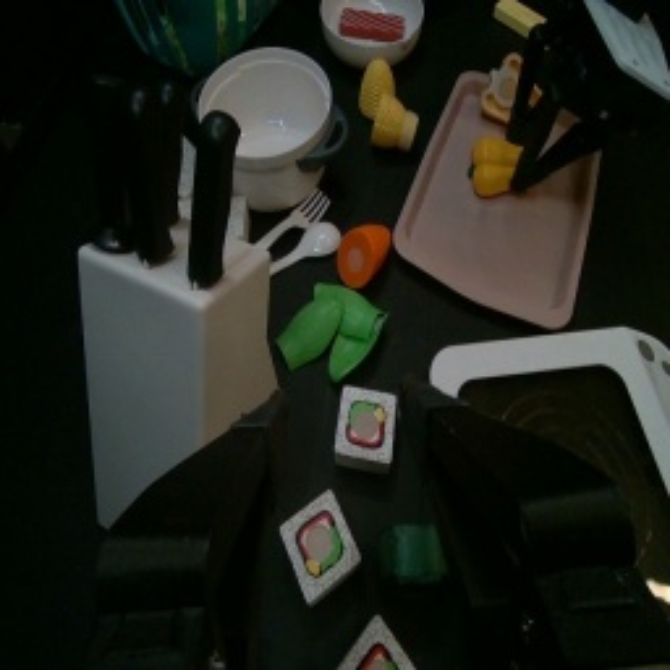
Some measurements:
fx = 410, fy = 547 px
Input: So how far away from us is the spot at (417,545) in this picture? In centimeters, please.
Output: Somewhere near 22.3 centimeters.
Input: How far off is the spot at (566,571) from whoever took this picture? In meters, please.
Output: The spot at (566,571) sits about 0.071 meters away.
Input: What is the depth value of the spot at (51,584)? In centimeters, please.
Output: 25.5 centimeters or so.
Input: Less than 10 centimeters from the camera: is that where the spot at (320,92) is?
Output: No
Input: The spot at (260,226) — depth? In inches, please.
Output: About 14.2 inches from the camera.
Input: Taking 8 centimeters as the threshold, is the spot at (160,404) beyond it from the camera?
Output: Yes
